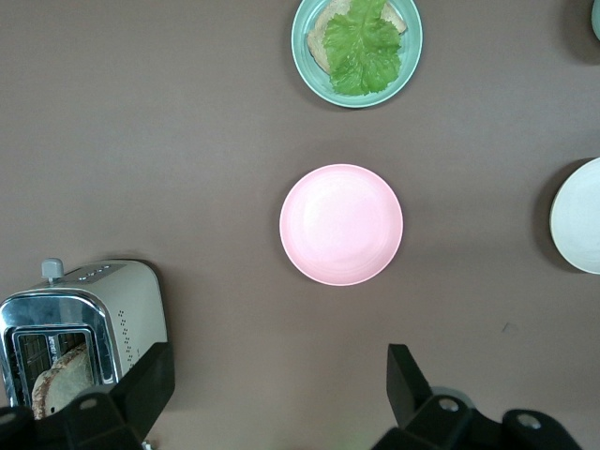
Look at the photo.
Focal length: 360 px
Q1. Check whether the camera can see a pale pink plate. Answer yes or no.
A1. Yes

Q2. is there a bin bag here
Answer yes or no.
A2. No

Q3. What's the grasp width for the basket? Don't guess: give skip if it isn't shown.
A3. skip

